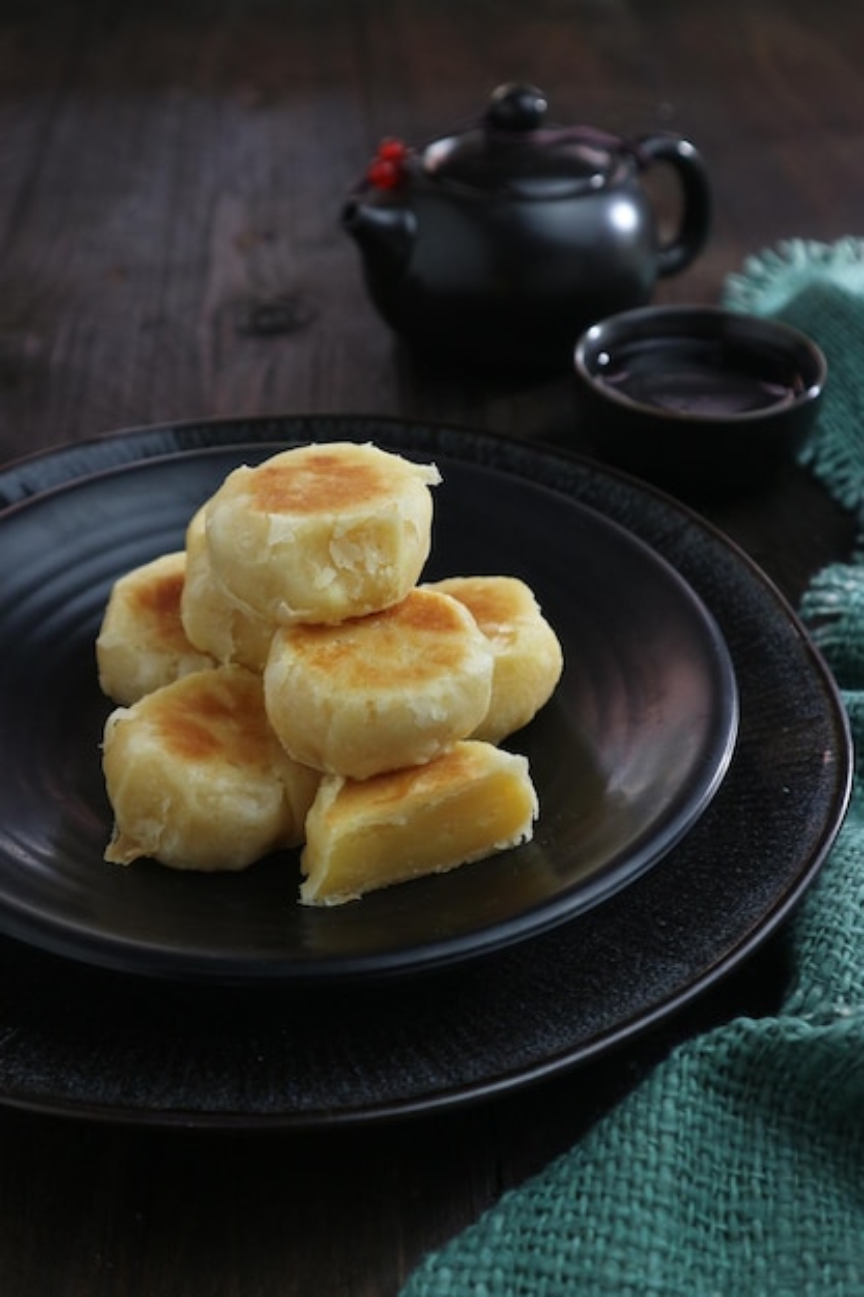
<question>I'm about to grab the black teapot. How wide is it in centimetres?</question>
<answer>My estimate is 12.3 cm.</answer>
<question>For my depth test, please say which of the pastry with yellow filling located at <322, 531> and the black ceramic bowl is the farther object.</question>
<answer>The black ceramic bowl, by depth.</answer>
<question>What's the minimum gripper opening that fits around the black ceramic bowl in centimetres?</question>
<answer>7.9 cm or so.</answer>
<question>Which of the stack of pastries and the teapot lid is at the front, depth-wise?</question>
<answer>I'd say the stack of pastries.</answer>
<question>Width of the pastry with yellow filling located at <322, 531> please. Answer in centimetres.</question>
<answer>5.7 cm</answer>
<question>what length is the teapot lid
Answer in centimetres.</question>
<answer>That's around 7.5 cm.</answer>
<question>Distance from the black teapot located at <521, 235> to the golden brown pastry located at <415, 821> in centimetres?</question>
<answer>About 33.5 cm apart.</answer>
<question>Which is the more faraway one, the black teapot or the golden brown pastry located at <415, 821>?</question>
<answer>I'd go with the black teapot.</answer>
